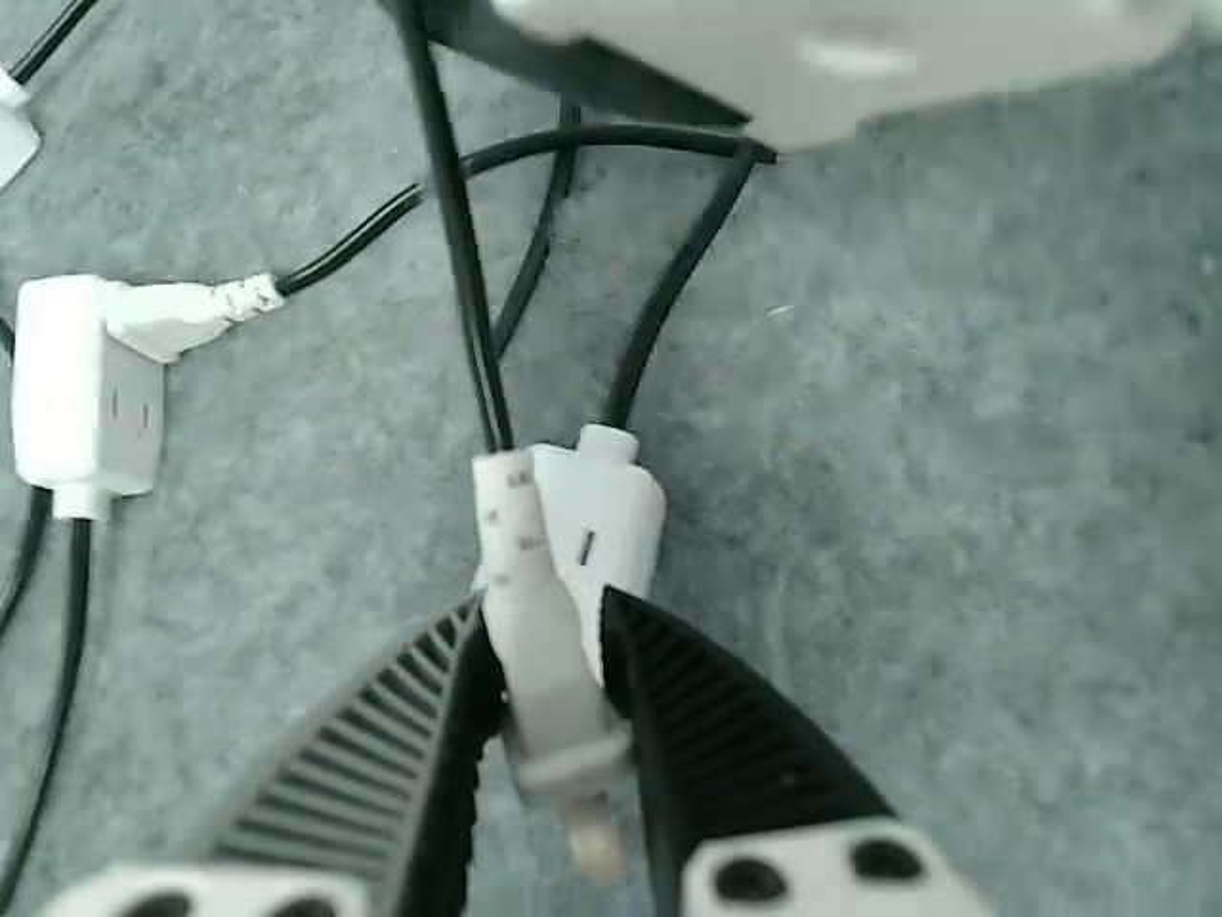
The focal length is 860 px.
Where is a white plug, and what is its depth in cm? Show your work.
Location: (86, 392)
Endpoints: (87, 277), (87, 518)
Size in the image = 518 − 277 = 241 px
Physical size ≈ 5.6 cm
Distance from the camera = focal length × physical size ÷ size in the image = 860 × 5.6 ÷ 241 = 20.0 cm
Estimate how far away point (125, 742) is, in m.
0.20
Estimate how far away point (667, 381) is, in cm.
18.6
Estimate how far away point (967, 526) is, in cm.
16.5
